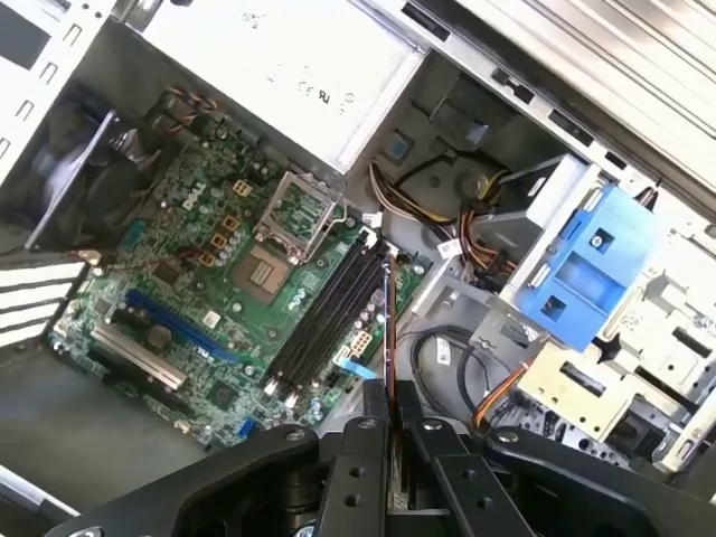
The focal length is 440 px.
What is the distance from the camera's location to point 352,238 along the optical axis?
0.379 meters

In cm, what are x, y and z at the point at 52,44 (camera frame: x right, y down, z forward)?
(-14.9, -11.2, 21.3)

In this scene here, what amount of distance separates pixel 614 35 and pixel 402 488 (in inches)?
8.97

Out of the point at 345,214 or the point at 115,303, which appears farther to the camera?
the point at 115,303

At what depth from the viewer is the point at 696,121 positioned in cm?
21.8

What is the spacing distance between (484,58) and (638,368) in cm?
18.7

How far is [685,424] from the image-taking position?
243mm

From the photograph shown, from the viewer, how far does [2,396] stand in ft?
1.016

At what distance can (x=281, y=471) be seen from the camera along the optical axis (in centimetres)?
10.1

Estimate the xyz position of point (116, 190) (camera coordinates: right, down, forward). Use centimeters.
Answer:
(-15.6, -5.4, 28.3)

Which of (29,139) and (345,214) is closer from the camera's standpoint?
(29,139)

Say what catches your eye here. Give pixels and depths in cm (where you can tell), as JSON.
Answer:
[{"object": "ram", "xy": [388, 324]}, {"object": "blue caddy", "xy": [582, 263], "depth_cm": 23.5}]

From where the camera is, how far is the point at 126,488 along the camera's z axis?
305mm

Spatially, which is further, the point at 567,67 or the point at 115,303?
the point at 115,303

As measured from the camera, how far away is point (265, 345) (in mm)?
386

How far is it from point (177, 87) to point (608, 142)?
0.890 feet

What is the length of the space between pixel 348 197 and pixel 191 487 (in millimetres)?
319

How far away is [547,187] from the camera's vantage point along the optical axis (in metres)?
0.236
